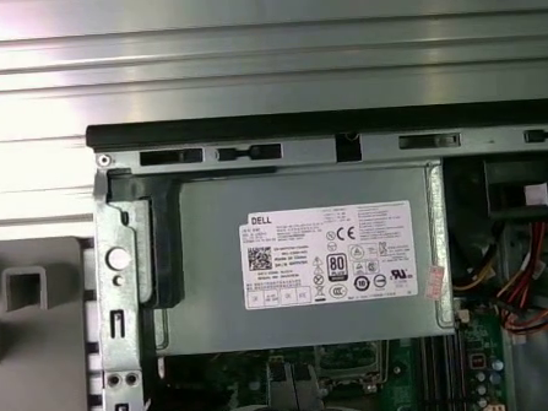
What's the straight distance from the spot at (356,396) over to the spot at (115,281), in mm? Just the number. 225
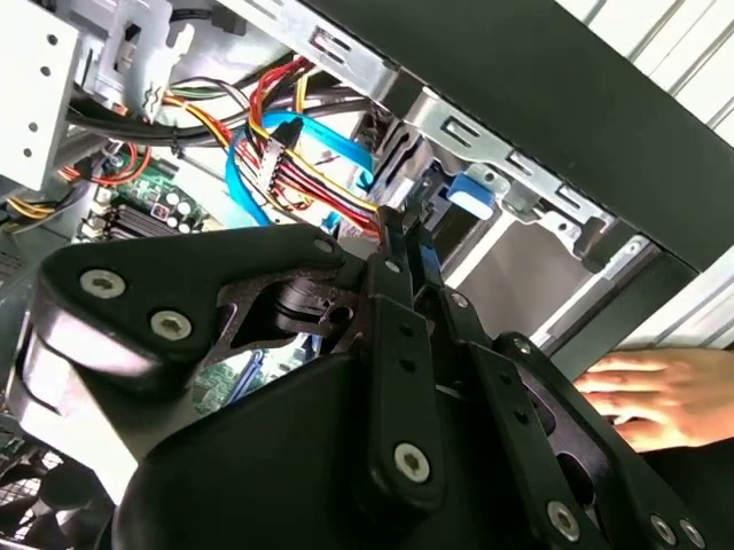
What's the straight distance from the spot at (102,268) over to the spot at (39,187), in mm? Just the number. 119
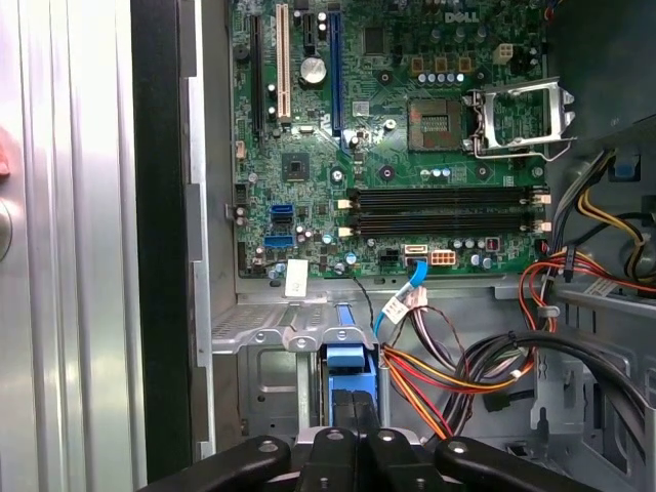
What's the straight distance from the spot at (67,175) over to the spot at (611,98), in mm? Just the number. 408
